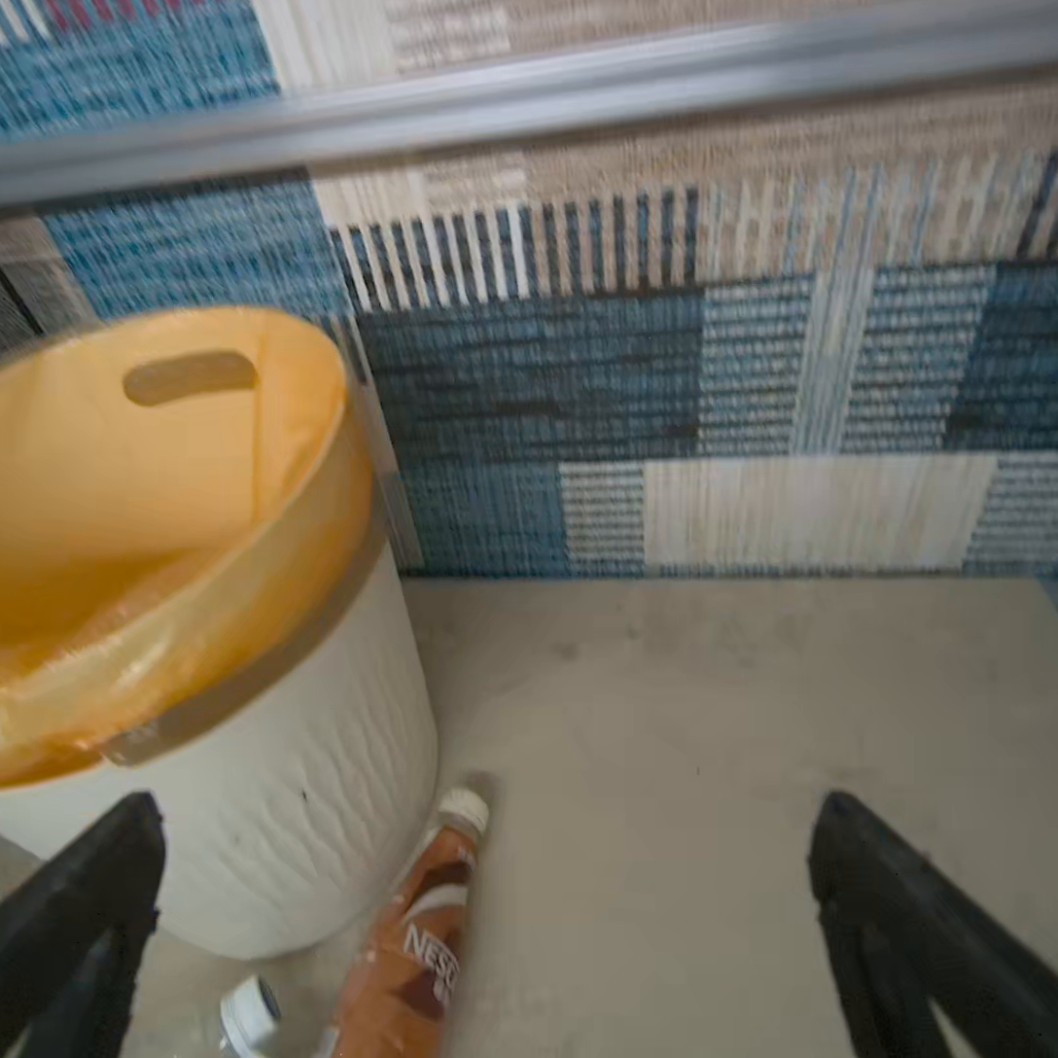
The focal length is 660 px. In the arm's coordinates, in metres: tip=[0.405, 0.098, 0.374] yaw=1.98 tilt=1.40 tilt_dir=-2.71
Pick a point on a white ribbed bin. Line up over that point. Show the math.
White ribbed bin: pixel (296, 797)
Going straight down, the gripper lands: below the picture
Offset right in the picture ≈ -0.124 m
Offset up in the picture ≈ 0.123 m
Picture right, in the arm's axes = (cos(yaw), sin(yaw)) = (cos(1.98), sin(1.98)) = (-0.398, 0.917)
Picture up, in the arm's axes = (-sin(yaw), cos(yaw)) = (-0.917, -0.398)
Move = offset right * picture right + offset up * picture up = -0.124 * (-0.398, 0.917) + 0.123 * (-0.917, -0.398) = (-0.063, -0.163) m
New position = tip + move = (0.405, 0.098) + (-0.063, -0.163) = (0.342, -0.065) m
Distance to move = sqrt((-0.063)^2 + (-0.163)^2) = 0.175 m
Already lined up (within 0.02 m)? 0.175 >= 0.02, so no
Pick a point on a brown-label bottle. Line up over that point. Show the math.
Brown-label bottle: pixel (399, 987)
Going straight down, the gripper lands: below the picture
Offset right in the picture ≈ -0.092 m
Offset up in the picture ≈ 0.076 m
Picture right, in the arm's axes = (cos(yaw), sin(yaw)) = (cos(1.98), sin(1.98)) = (-0.398, 0.917)
Picture up, in the arm's axes = (-sin(yaw), cos(yaw)) = (-0.917, -0.398)
Move = offset right * picture right + offset up * picture up = -0.092 * (-0.398, 0.917) + 0.076 * (-0.917, -0.398) = (-0.033, -0.115) m
New position = tip + move = (0.405, 0.098) + (-0.033, -0.115) = (0.372, -0.017) m
Distance to move = sqrt((-0.033)^2 + (-0.115)^2) = 0.120 m
Already lined up (within 0.02 m)? 0.120 >= 0.02, so no
